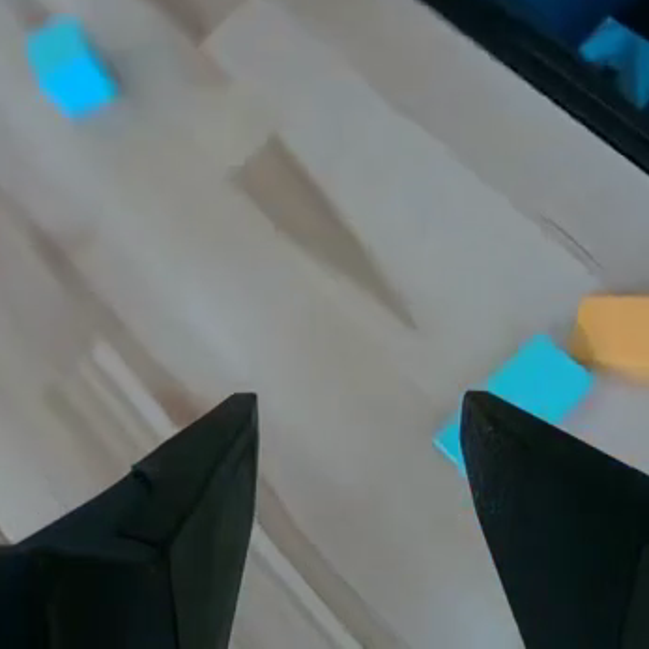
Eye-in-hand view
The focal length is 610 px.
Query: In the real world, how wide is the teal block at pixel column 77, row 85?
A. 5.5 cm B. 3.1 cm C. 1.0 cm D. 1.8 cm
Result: B
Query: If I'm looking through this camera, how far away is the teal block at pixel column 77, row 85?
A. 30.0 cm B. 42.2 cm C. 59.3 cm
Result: A
